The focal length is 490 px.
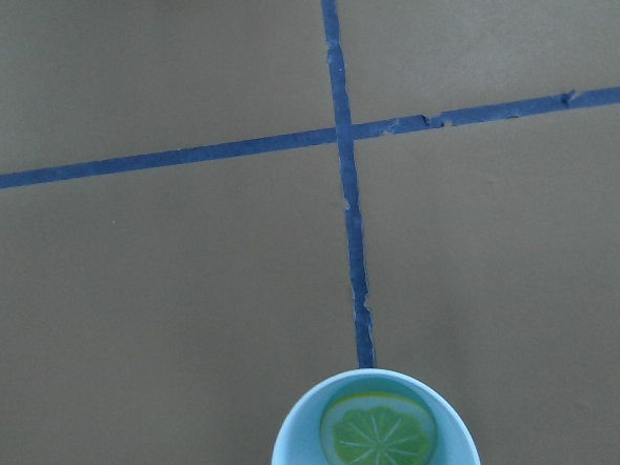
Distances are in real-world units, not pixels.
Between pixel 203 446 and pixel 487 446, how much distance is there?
153 millimetres

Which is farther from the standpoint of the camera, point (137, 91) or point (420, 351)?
point (137, 91)

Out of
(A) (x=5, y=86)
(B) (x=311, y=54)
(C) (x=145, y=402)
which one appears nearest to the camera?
(C) (x=145, y=402)

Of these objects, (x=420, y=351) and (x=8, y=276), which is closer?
(x=420, y=351)

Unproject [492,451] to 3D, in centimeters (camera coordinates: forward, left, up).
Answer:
(24.7, -9.3, -11.2)

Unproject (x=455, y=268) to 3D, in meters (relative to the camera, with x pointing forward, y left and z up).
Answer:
(0.268, -0.080, -0.020)

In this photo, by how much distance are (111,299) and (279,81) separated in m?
0.170

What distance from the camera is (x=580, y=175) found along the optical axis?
0.266 m

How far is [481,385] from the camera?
254 mm

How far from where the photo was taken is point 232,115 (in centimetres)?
30.9

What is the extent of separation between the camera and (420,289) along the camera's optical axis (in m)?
0.269

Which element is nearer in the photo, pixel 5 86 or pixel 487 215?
pixel 487 215

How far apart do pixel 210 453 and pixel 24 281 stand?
16.0 cm

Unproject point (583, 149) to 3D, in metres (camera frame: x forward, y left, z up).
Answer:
(0.269, -0.153, 0.046)

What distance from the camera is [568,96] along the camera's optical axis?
276 millimetres

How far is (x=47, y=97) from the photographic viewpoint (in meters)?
0.334

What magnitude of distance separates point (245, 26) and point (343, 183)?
12.7 centimetres

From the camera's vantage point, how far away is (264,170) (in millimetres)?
298

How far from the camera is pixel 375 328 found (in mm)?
268

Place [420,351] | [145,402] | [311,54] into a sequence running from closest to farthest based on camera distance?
1. [420,351]
2. [145,402]
3. [311,54]

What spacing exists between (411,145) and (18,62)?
0.278 meters

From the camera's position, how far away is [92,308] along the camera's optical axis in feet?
0.982

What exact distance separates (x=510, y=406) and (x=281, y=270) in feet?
0.466
